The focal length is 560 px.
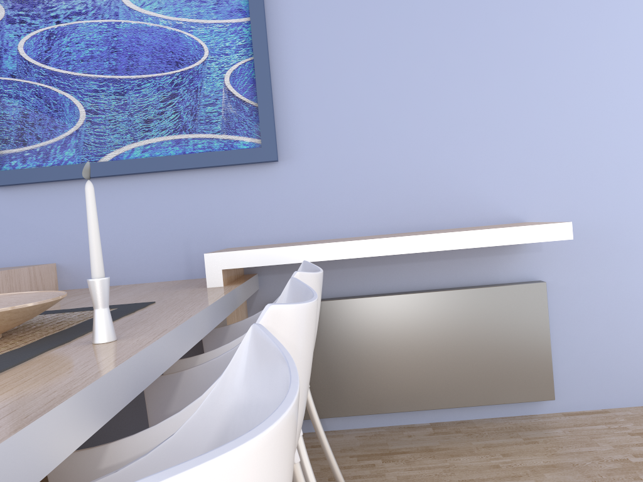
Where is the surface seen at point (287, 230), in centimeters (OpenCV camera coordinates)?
(-15, -5, 243)

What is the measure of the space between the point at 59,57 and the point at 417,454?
7.16 ft

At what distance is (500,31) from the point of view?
7.81 feet

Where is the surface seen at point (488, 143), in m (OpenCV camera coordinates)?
(0.72, -0.42, 2.40)

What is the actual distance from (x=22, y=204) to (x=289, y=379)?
235cm

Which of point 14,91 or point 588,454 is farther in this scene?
point 14,91

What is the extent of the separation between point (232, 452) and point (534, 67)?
243cm

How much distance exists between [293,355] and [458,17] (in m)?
1.96

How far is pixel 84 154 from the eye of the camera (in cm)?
236

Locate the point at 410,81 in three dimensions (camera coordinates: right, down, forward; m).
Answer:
(0.38, -0.69, 2.40)

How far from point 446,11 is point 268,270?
135 centimetres

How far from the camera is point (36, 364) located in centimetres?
91

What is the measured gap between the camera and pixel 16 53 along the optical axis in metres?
2.36

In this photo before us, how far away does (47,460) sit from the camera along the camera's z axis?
0.63m

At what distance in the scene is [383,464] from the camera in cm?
206

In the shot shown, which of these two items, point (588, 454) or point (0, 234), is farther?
point (0, 234)

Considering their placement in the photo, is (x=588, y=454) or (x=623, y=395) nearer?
(x=588, y=454)

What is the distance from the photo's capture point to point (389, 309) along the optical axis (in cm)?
235

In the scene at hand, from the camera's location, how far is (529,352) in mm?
2340

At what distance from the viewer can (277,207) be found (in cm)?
242

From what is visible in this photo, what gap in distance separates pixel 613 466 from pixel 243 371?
1.74 metres
